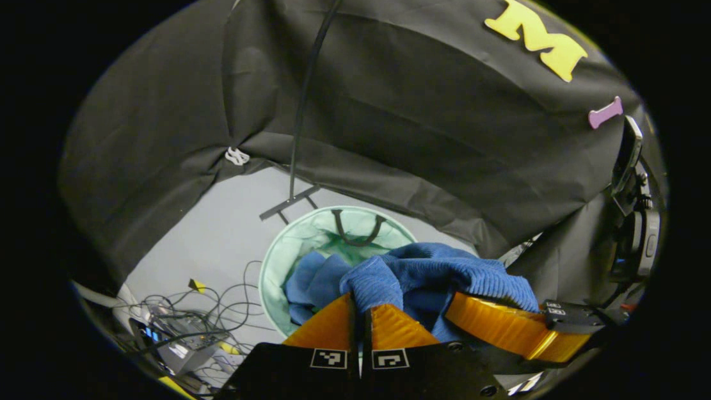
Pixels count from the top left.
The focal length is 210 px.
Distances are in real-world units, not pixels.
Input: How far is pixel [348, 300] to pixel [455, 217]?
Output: 35.0 inches
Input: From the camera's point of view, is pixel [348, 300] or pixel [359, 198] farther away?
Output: Pixel [359, 198]
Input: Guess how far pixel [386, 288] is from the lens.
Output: 4.9 inches
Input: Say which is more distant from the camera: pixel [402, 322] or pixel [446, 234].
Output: Pixel [446, 234]
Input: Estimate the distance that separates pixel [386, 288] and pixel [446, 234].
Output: 35.6 inches
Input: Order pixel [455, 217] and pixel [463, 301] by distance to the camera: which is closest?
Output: Pixel [463, 301]
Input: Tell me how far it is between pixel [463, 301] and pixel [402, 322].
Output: 2.2 inches
